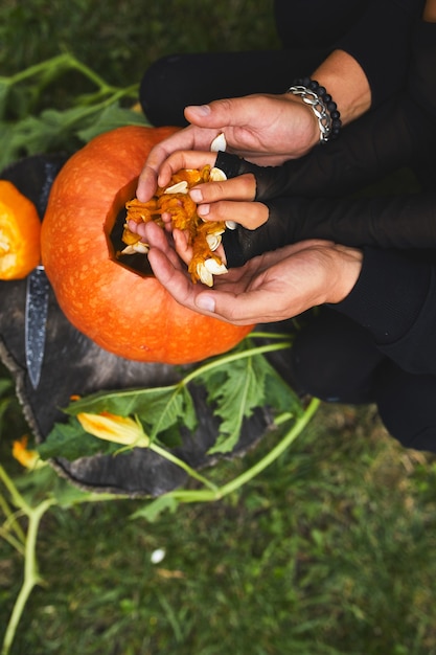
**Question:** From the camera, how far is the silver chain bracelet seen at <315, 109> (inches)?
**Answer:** 33.5

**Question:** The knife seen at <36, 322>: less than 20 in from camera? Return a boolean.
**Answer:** false

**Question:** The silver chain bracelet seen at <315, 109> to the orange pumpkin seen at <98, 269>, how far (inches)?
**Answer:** 9.2

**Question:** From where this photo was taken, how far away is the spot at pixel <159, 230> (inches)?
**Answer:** 31.0

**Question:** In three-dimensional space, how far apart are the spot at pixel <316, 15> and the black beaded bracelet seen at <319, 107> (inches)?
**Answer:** 6.6

